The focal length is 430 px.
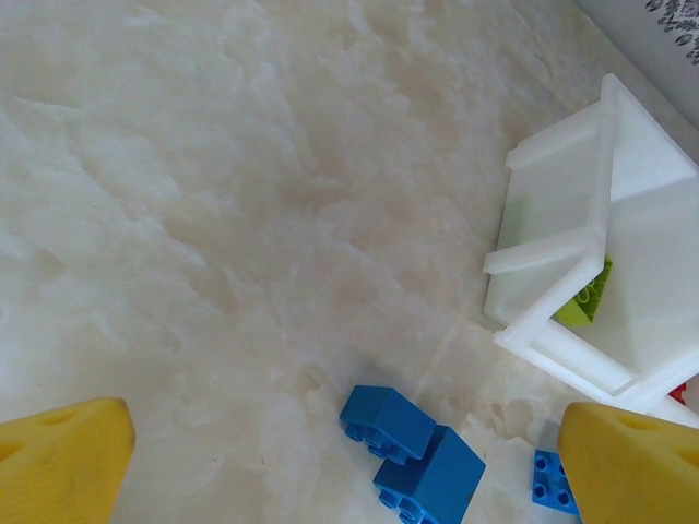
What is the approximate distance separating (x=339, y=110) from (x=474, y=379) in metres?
0.183

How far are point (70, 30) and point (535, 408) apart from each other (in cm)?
33.6

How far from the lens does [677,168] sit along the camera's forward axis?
0.306 m

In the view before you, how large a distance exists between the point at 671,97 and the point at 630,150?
1.030 feet

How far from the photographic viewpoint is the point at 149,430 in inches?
6.74

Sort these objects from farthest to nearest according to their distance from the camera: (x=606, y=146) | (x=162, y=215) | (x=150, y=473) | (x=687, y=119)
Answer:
1. (x=687, y=119)
2. (x=606, y=146)
3. (x=162, y=215)
4. (x=150, y=473)

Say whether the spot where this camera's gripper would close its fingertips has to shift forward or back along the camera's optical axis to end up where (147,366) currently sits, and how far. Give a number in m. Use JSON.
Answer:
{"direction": "forward", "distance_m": 0.082}

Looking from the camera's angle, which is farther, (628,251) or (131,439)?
(628,251)

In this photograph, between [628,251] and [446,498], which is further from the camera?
[628,251]

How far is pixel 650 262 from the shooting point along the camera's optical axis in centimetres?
30.5

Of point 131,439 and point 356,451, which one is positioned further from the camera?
point 356,451

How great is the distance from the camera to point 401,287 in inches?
9.85

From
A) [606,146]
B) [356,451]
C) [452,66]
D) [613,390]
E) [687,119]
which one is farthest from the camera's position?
[687,119]

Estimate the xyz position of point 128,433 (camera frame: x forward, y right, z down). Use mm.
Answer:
(94, -47, 37)

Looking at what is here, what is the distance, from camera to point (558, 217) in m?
0.257

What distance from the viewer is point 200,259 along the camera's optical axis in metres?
0.195

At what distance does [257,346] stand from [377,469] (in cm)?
9.0

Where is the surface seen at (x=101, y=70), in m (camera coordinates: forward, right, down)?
(0.190, -0.108, -0.087)

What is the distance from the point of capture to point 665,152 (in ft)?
0.975

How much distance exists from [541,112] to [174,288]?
0.332 metres

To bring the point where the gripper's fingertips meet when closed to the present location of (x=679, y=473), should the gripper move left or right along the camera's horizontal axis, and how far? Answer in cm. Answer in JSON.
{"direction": "right", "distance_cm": 4.9}

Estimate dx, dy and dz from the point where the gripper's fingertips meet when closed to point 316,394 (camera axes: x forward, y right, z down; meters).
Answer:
(0.117, -0.014, 0.029)

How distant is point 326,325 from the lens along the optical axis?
8.69 inches

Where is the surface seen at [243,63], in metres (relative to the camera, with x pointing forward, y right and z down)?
(0.227, -0.053, -0.107)

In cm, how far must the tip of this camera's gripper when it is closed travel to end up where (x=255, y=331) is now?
11.6

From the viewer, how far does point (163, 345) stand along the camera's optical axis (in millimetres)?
180

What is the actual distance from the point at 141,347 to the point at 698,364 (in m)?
0.317
